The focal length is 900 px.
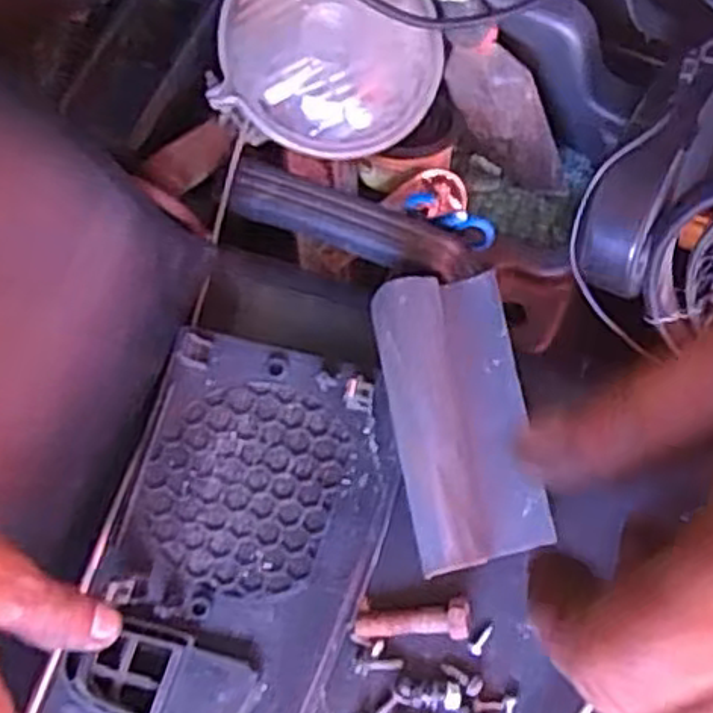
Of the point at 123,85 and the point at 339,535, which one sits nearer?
the point at 339,535

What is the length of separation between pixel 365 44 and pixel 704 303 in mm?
231

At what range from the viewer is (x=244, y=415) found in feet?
1.556

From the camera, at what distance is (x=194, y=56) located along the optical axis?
566mm

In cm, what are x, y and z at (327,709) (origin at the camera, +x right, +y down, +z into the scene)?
(-1.1, 16.9, 44.0)

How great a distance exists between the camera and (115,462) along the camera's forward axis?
18.51 inches

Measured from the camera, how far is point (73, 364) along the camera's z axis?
436 millimetres

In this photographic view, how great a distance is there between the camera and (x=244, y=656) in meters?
0.443

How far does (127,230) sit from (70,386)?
0.247ft

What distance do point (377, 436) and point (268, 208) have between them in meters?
0.145

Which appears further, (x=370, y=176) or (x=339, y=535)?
(x=370, y=176)

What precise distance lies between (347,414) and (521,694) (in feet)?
0.533

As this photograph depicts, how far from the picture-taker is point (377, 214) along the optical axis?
500 millimetres

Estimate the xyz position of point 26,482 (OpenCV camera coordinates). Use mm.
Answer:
(-140, 56, 433)

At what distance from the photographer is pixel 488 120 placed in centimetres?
54.3

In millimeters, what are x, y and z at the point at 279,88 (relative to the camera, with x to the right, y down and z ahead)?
(-37, -144, 507)

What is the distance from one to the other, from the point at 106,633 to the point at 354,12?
1.057 ft

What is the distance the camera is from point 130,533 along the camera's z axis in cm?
46.5

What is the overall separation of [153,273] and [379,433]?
131mm

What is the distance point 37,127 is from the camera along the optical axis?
417 mm

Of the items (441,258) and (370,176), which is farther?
(370,176)
